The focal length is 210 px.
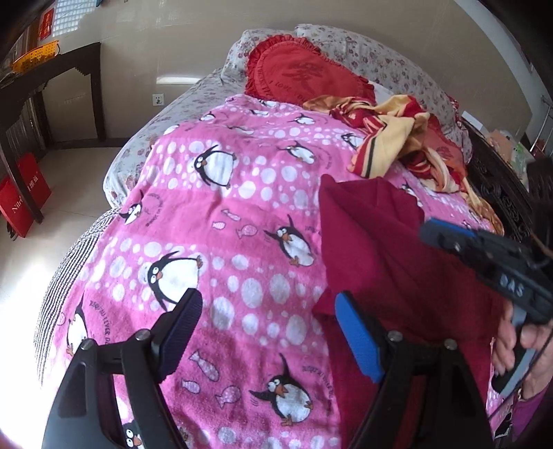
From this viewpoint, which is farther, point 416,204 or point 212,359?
point 416,204

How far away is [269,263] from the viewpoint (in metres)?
0.180

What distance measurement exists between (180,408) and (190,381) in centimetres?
2.3

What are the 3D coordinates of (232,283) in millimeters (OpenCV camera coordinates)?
(-27, 37, 160)

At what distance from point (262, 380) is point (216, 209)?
164 millimetres

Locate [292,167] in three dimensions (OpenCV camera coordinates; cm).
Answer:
(3.0, -8.2, 24.2)

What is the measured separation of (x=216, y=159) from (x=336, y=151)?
0.172m

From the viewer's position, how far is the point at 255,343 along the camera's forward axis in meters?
0.145

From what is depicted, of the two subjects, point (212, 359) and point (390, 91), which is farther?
point (390, 91)

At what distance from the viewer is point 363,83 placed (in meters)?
0.546

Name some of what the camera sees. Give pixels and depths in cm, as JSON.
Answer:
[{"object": "red heart cushion", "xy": [304, 69], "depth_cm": 52.0}, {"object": "dark red garment", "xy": [386, 255], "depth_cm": 17.9}, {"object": "pink penguin blanket", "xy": [221, 221], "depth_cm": 19.8}, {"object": "crumpled yellow-and-red cloth", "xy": [397, 137], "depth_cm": 25.8}]

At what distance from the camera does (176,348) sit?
2.99 inches

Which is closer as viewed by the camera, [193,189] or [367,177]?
[193,189]

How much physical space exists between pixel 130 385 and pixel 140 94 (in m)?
1.508

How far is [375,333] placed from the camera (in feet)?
0.245

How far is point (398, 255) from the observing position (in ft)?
0.606

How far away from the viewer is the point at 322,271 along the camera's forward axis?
0.195 m

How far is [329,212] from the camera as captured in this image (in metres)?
0.195
